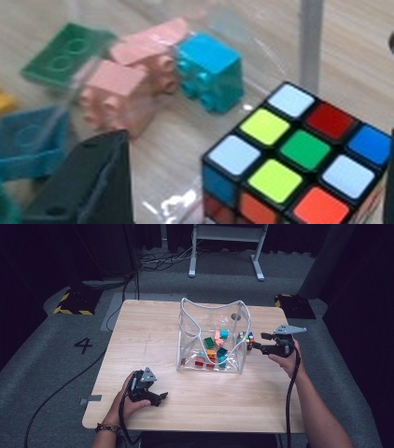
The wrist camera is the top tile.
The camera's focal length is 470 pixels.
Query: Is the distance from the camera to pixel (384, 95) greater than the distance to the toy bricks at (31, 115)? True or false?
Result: true
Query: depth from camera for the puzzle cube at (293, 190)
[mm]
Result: The depth is 161 millimeters.
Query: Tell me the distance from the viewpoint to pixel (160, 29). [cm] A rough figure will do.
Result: Roughly 27 centimeters from the viewpoint.
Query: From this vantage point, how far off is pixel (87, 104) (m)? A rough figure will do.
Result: Roughly 0.24 meters.
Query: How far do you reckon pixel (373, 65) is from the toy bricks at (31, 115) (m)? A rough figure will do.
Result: Close to 0.20 meters.
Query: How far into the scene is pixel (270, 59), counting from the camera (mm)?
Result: Close to 294 millimeters.
